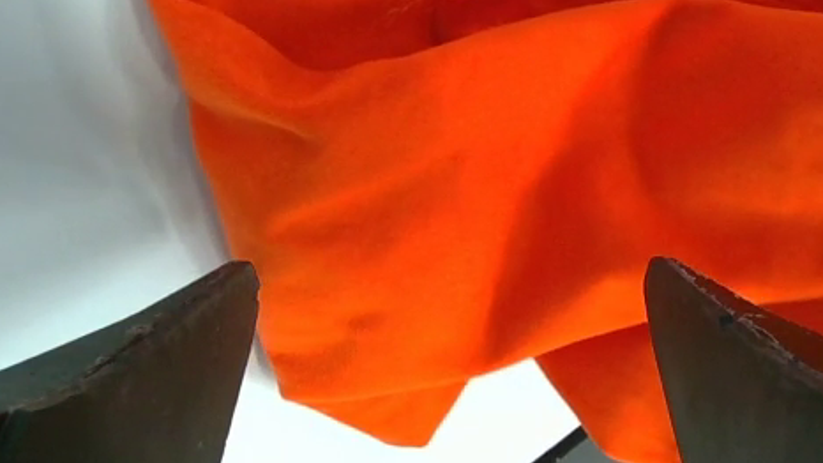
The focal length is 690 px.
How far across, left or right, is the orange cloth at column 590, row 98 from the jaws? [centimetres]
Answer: 3.4 right
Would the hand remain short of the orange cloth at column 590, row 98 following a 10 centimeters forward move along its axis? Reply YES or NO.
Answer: NO
